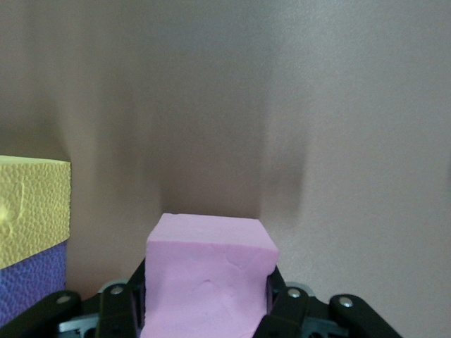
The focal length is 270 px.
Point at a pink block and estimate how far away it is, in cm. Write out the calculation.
Location: (210, 263)
Opposite edges: (145, 275), (265, 282)
Size in the image = √((265 − 145)² + (282 − 275)²) = 120 px
Physical size ≈ 5.4 cm
Depth = focal length × physical size ÷ size in the image = 270 × 5.4 ÷ 120 = 12.2 cm
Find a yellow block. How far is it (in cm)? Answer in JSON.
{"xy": [35, 184], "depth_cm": 16.8}
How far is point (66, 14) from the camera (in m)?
0.19
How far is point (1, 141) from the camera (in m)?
0.20
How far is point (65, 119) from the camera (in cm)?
19.7
